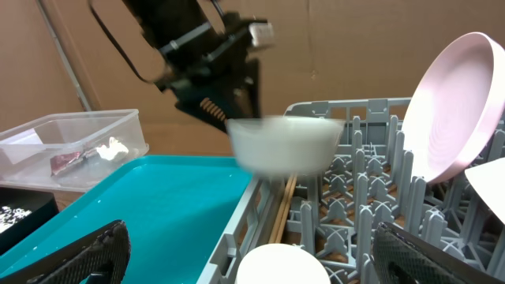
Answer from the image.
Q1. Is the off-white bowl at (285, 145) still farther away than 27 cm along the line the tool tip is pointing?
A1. No.

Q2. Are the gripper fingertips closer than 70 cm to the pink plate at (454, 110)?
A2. Yes.

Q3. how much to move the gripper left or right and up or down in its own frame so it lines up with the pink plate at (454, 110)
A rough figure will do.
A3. Right 25 cm and down 2 cm.

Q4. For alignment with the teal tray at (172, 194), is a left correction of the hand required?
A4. Yes.

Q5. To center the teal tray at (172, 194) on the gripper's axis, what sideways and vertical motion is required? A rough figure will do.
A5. Left 14 cm and down 20 cm.

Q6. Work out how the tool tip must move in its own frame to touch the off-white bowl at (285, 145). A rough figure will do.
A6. Right 3 cm, down 2 cm and forward 12 cm.

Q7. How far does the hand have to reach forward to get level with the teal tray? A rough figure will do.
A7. 29 cm.

